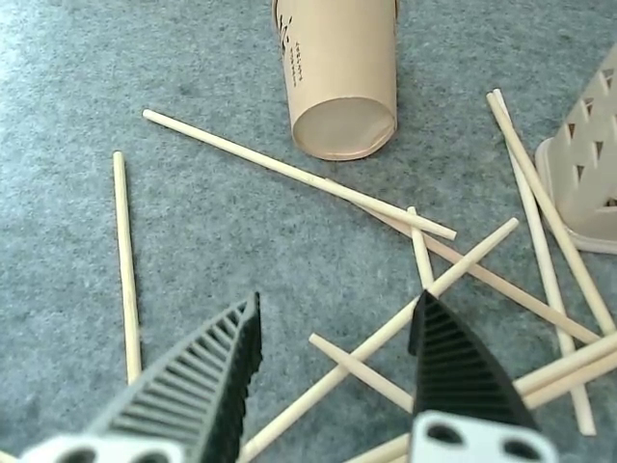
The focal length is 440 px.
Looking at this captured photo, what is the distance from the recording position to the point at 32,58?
9.26 inches

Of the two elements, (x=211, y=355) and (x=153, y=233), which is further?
(x=153, y=233)

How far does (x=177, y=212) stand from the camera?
0.631ft

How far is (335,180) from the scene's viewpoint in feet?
0.663

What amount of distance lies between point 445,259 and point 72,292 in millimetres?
155

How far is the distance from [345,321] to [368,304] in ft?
0.040

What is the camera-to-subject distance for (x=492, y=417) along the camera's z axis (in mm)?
82

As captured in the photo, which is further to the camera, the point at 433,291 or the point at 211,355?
the point at 433,291

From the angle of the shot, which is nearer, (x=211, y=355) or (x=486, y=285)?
(x=211, y=355)

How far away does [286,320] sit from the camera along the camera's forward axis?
6.96 inches

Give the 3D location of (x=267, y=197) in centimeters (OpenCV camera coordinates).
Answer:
(-1.5, -1.4, 19.6)

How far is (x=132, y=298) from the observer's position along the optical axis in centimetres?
17.7

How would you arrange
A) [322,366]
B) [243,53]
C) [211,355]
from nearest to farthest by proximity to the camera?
[211,355], [322,366], [243,53]

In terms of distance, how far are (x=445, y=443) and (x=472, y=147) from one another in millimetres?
164

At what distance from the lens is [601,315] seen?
0.563 feet

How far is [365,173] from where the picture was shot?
204mm

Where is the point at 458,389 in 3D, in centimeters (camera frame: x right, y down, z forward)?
(3.2, 3.3, 9.1)

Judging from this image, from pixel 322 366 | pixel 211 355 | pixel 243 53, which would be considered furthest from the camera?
pixel 243 53

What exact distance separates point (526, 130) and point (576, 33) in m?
0.079

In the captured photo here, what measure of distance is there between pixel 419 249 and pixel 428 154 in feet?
0.171

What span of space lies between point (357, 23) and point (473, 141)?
0.081 meters

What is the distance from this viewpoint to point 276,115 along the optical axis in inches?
8.60

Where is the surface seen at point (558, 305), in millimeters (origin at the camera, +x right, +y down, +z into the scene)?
(103, 30, 175)
